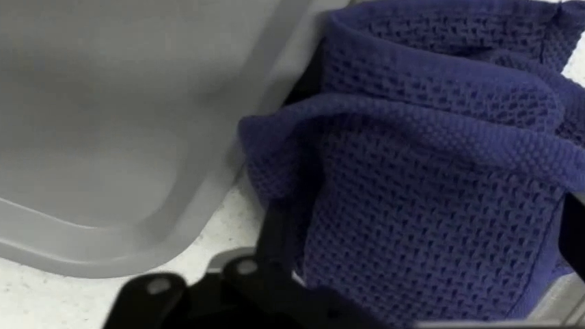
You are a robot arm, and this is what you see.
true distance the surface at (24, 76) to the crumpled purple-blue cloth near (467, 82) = 17.8 cm.
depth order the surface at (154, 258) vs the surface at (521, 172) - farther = The surface at (154, 258).
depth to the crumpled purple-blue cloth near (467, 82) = 18.3 cm.
